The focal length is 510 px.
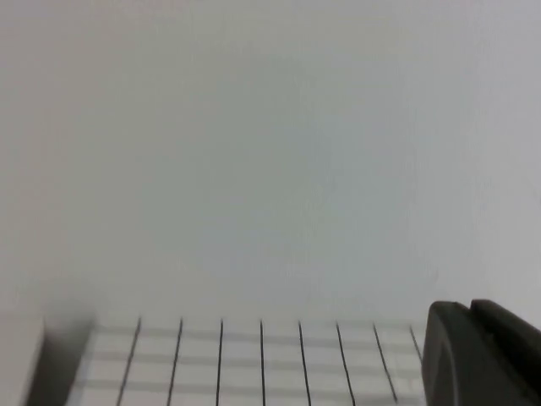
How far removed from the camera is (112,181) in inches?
21.61

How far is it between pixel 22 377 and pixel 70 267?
125 millimetres

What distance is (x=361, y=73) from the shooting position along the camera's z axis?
1.685 ft

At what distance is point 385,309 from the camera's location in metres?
0.655

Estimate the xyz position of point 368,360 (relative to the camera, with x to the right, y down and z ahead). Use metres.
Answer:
(0.125, 0.185, 0.629)

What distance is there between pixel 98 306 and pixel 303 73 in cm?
36.5

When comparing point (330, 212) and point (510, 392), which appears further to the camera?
point (330, 212)

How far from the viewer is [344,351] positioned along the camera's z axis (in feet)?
2.095

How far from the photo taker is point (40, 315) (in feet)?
2.033

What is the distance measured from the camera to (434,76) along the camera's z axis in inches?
20.47

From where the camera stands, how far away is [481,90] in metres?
0.528

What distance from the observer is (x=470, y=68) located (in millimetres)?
518

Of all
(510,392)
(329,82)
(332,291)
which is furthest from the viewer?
(332,291)

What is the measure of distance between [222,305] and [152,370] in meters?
0.111

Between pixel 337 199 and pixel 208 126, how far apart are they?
16.5cm

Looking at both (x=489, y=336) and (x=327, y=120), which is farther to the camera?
(x=327, y=120)

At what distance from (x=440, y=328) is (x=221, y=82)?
1.446 feet

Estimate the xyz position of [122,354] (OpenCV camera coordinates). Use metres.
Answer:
(-0.167, 0.167, 0.592)

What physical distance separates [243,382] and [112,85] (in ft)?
1.144

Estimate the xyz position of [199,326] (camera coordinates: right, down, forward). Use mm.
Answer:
(-85, 148, 645)

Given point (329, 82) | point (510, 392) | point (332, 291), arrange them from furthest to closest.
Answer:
point (332, 291)
point (329, 82)
point (510, 392)

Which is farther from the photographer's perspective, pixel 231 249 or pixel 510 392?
pixel 231 249

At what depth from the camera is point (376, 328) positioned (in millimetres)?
673
